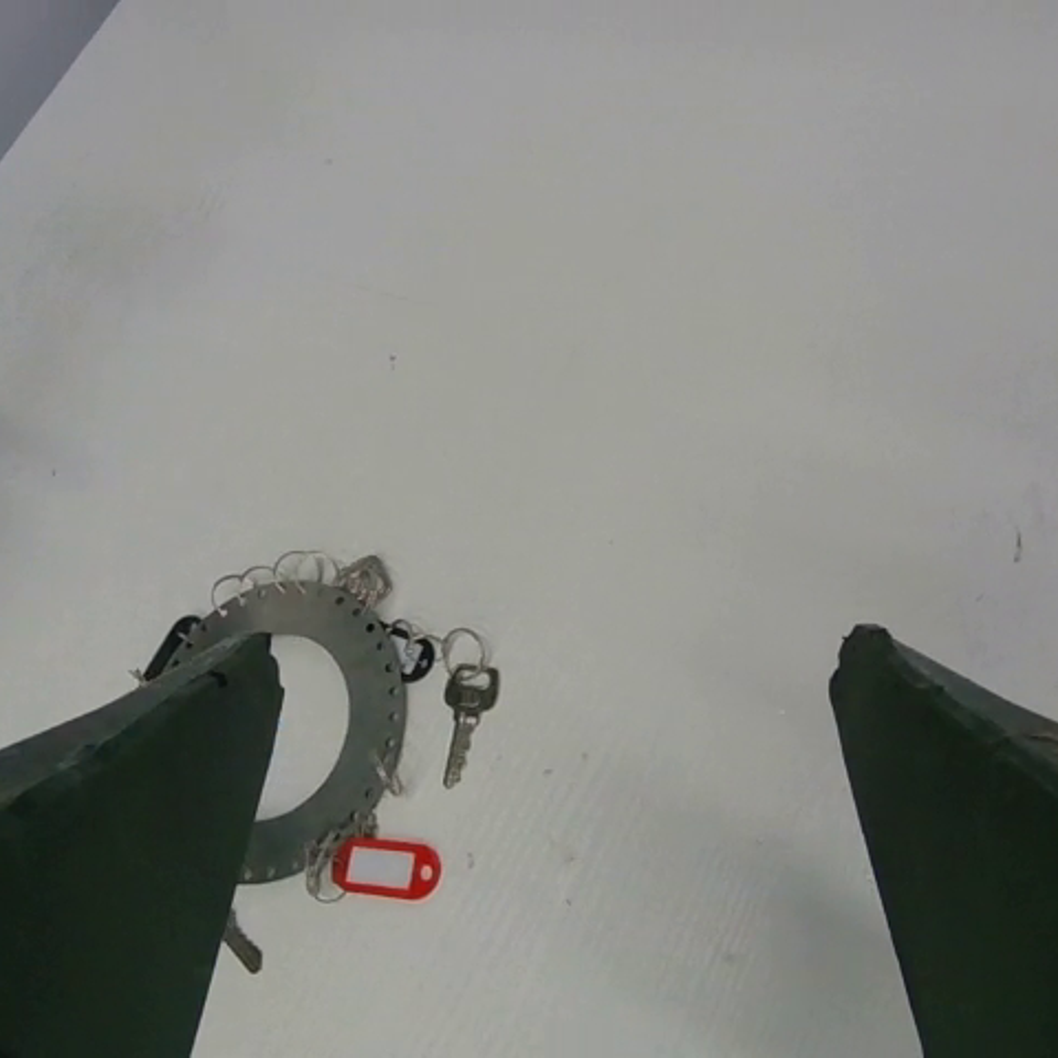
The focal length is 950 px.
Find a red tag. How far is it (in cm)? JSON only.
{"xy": [384, 869], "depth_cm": 39.3}
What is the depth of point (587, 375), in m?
0.456
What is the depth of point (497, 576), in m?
0.430
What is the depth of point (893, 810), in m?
0.123
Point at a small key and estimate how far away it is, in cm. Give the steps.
Pixel: (468, 695)
Opposite edges: (456, 783), (475, 667)
Size in pixels = √((475 - 456)² + (783 - 667)²) = 118 px
Physical size ≈ 4.9 cm
Depth = focal length × physical size / size in pixels = 950 × 4.9 / 118 = 39.4 cm
